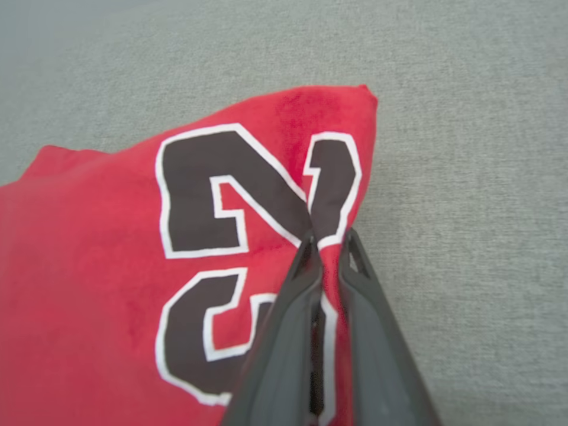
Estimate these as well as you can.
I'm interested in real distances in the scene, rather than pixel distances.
Measured point to point, the point at [71, 107] and the point at [448, 68] are 27.1 cm apart.
Looking at the point at [496, 120] and the point at [496, 255], the one further back is the point at [496, 120].
Along the camera's viewing axis, the point at [448, 68] is 15.9 cm out.
Straight-line distance, the point at [496, 120] to the point at [252, 47]: 16.7 cm.
The camera sees the point at [252, 47] at a depth of 21.1 cm.
The camera sees the point at [212, 71] at a depth of 21.1 cm.
The distance from the camera to the point at [71, 107] is 24.0 cm.
distance from the point at [496, 255] to the point at [212, 71] is roughly 20.7 cm
